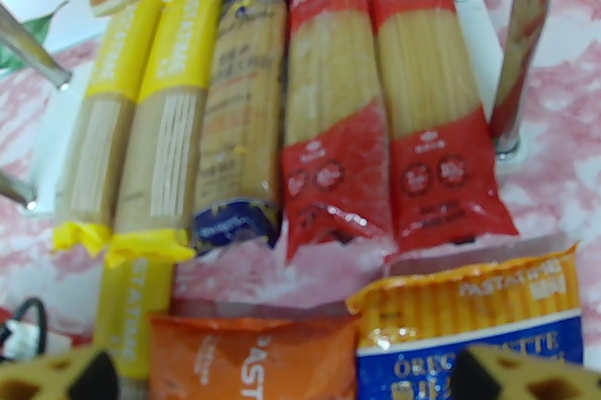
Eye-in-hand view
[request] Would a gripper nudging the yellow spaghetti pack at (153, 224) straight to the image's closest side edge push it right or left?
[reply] left
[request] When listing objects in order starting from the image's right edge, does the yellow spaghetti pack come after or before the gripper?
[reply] after
